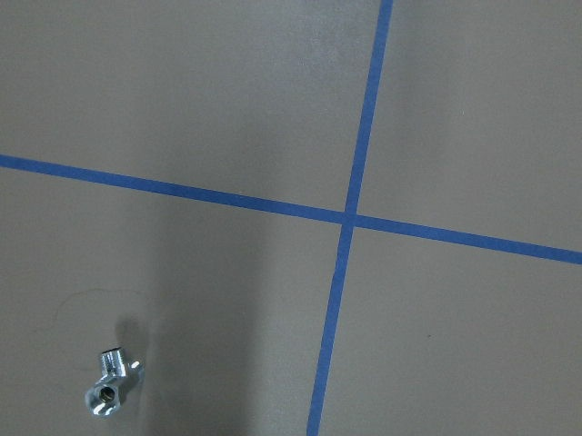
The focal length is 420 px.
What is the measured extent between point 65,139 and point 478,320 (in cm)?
37.6

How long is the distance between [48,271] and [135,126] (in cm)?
14.2

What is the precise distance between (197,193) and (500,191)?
0.251m

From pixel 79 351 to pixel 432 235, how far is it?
310mm

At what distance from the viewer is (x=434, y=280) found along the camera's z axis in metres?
0.347

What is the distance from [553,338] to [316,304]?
0.649 feet

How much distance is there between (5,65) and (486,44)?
0.406 metres

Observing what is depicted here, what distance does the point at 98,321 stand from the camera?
352 millimetres

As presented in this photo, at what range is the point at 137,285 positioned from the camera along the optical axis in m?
0.351

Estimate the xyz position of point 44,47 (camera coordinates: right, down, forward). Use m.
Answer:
(-0.209, -0.143, 0.353)

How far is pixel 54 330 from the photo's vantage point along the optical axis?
0.352 meters

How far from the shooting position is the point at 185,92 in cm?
35.1

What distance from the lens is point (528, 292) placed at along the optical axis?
34.6 cm

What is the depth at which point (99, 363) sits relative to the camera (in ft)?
1.153

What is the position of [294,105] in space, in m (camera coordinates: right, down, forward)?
(0.002, -0.092, 0.350)

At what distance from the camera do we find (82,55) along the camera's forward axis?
0.353m

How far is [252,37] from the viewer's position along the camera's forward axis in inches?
13.80

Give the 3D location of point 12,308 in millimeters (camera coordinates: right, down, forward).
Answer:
(-236, 78, 353)
